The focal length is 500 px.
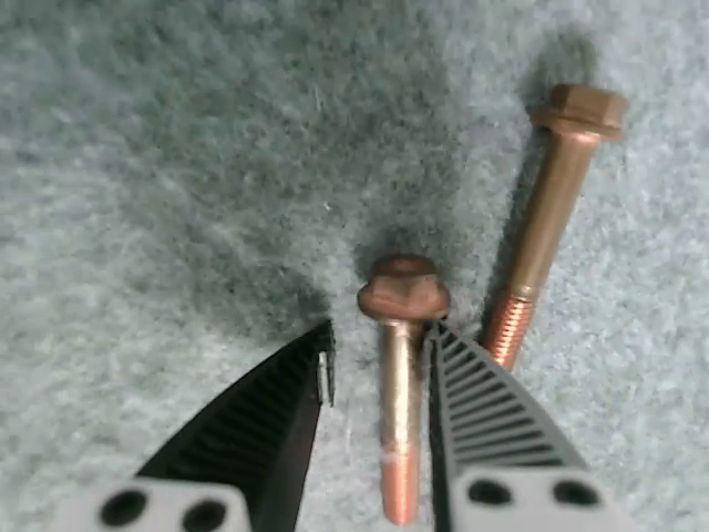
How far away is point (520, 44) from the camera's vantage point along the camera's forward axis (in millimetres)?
109

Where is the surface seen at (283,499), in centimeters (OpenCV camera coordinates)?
(-1.3, 4.2, 9.0)

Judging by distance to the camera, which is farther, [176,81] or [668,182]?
[668,182]

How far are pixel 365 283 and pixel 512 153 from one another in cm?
4.5

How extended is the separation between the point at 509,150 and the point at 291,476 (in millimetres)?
84

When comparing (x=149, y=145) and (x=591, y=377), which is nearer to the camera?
(x=149, y=145)

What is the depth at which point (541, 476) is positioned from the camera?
7.4 cm

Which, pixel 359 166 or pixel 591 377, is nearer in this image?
pixel 359 166

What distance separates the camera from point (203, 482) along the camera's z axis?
0.08m

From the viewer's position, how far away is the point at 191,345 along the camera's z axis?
0.11 m

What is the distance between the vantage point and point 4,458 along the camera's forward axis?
0.11 meters

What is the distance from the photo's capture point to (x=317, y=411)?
114mm

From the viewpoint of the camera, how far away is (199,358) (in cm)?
11.3

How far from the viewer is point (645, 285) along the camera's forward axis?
0.447 feet

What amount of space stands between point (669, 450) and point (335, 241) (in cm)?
13.0

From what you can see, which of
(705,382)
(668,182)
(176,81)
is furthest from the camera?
(705,382)

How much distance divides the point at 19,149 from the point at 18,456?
0.07 m

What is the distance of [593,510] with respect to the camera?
6.9 cm

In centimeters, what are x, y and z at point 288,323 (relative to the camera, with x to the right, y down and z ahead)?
(-1.5, 1.3, 11.5)

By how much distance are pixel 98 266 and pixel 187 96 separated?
3.9cm

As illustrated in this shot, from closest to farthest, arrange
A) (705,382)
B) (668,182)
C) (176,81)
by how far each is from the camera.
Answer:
(176,81)
(668,182)
(705,382)

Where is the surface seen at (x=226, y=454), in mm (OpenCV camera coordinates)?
(-22, 33, 88)

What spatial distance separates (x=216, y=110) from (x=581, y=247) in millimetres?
93
